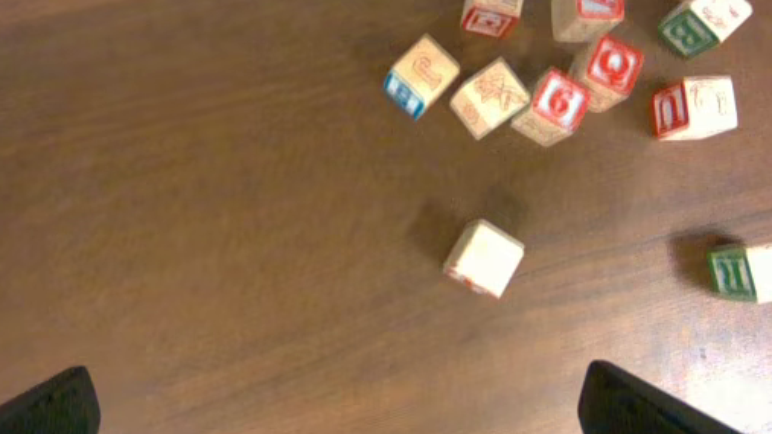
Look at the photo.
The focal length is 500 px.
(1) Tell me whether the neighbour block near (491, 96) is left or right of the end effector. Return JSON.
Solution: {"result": "right"}
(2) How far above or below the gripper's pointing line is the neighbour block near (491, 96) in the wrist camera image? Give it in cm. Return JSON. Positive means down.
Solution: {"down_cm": -0.6}
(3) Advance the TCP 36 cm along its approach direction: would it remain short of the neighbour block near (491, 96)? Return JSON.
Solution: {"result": false}
